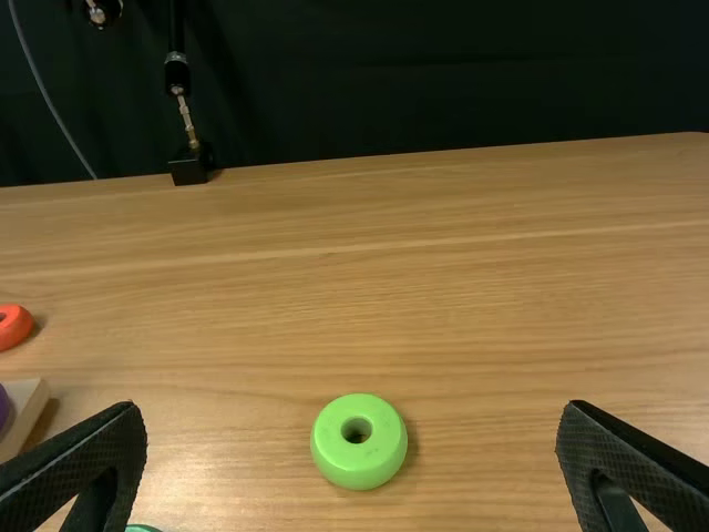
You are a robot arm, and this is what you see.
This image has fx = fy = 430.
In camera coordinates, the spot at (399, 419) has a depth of 23.9 centimeters.
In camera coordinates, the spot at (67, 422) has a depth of 28.1 centimeters.
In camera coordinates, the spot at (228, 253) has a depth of 43.4 centimeters.
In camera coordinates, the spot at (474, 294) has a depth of 34.9 centimeters.
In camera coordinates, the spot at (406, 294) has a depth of 35.8 centimeters.
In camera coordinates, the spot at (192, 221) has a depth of 49.8 centimeters.
